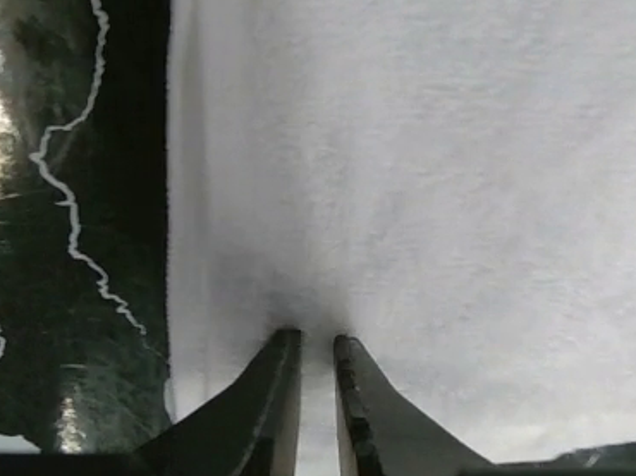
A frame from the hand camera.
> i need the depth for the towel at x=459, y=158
about 0.133 m
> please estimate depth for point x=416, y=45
about 0.119 m
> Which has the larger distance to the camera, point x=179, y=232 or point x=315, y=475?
point x=315, y=475
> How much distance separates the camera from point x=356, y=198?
about 0.133 m
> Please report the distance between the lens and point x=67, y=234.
about 0.125 m
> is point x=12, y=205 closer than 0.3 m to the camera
yes
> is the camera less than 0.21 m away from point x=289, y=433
yes
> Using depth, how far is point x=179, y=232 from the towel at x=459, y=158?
about 0.057 m
